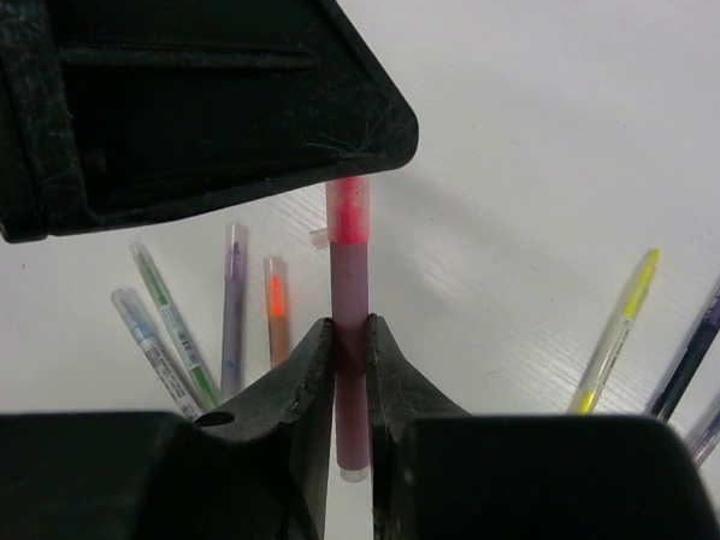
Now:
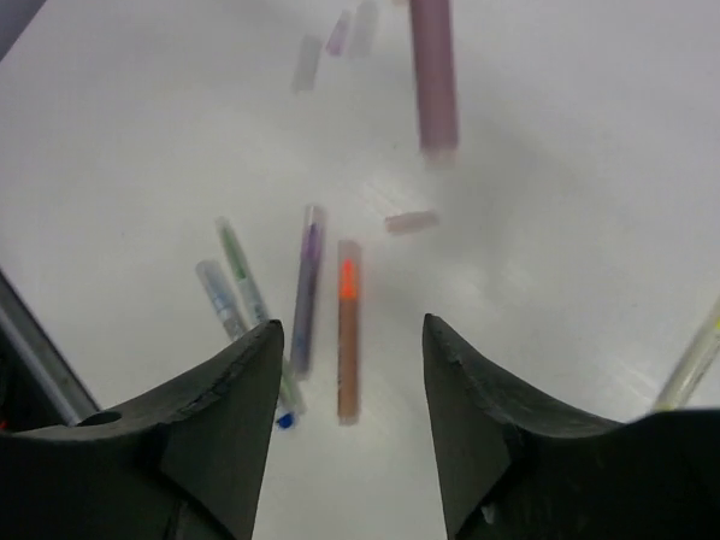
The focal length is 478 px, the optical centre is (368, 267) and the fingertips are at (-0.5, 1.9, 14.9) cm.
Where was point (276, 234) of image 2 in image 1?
[196, 256]
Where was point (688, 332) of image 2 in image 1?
[601, 320]
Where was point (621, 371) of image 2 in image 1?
[545, 363]
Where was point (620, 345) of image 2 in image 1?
[542, 339]
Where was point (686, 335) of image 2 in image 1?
[600, 323]
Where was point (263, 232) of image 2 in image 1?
[182, 255]
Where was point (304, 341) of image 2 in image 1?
[234, 363]
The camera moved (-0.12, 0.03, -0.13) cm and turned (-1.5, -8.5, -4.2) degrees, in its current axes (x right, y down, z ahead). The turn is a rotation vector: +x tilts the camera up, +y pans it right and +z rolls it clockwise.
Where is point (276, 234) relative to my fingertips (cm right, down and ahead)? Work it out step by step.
In image 1: (196, 256)
Lens distortion: small
Without the rotation = (196, 256) rotated by (1.5, 8.5, 4.2) degrees = (274, 235)
Disparity in x = 274 − 276 = -2 px, too small to triangulate
Estimated depth ≈ 34.2 cm
Right of the camera = (x − centre x) × depth ÷ focal length = (276 − 368) × 34.2 ÷ 478 = -6.6 cm
Down from the camera = (y − centre y) × depth ÷ focal length = (234 − 267) × 34.2 ÷ 478 = -2.4 cm
Offset = (right, down, depth) − fingertips = (-6.6, -2.4, 34.2) − (-0.5, 1.9, 14.9) = (-6.1, -4.3, 19.3) cm
Is that point where the fingertips would close? no
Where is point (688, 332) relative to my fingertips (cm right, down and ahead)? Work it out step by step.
In image 1: (601, 320)
Lens distortion: small
Without the rotation = (601, 320) rotated by (1.5, 8.5, 4.2) degrees = (691, 333)
Disparity in x = 691 − 688 = 3 px, too small to triangulate
Estimated depth ≈ 25.5 cm
Right of the camera ≈ 17.3 cm
Down from the camera ≈ 3.5 cm
Offset = (right, down, depth) − fingertips = (17.3, 3.5, 25.5) − (-0.5, 1.9, 14.9) = (17.8, 1.6, 10.6) cm
Is that point where the fingertips would close? no
